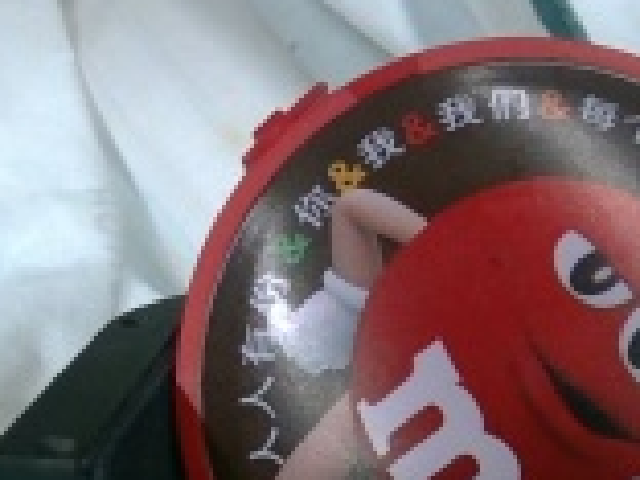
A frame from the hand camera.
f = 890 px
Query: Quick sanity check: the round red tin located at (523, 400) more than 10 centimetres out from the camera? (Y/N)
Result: N.
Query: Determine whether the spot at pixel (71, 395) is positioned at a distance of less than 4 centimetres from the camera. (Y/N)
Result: N.
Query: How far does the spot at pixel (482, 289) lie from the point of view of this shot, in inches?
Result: 3.0
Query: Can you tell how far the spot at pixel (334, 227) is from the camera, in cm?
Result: 7.7
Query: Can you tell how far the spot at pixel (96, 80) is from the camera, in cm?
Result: 31.5
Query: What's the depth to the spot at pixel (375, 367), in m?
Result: 0.075
